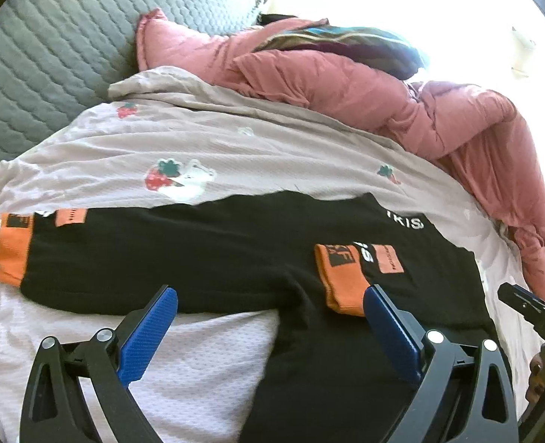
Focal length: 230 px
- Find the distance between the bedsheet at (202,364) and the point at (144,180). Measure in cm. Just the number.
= 23.7
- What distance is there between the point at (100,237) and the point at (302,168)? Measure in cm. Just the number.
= 30.7
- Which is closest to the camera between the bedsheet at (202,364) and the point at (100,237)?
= bedsheet at (202,364)
